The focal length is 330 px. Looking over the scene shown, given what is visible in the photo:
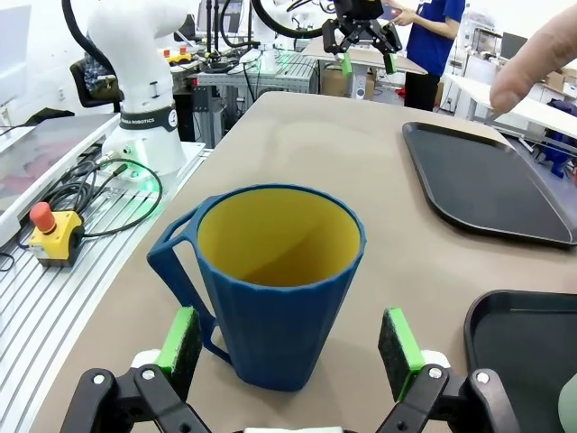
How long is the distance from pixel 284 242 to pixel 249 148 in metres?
0.326

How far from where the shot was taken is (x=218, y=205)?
0.160 meters

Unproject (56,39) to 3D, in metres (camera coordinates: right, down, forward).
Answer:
(-2.076, -1.653, 2.000)

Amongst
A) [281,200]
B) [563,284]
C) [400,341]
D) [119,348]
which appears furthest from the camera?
[563,284]

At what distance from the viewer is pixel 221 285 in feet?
0.413

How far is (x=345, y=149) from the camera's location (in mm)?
505

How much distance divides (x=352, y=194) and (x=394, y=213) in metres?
0.059

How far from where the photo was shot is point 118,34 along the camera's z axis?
0.428m

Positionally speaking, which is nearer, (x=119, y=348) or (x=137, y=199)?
(x=119, y=348)

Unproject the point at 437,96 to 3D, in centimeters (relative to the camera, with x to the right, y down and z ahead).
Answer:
(185.1, -161.0, 355.7)

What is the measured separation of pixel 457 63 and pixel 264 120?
168.46 inches

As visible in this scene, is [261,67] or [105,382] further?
[261,67]

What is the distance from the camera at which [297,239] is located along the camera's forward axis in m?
0.191

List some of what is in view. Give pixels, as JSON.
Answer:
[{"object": "mug", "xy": [270, 280]}]

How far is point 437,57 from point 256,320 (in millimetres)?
2035

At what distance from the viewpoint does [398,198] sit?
398 mm

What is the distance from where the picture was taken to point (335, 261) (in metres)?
0.175

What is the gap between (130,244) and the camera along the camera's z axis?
0.505m
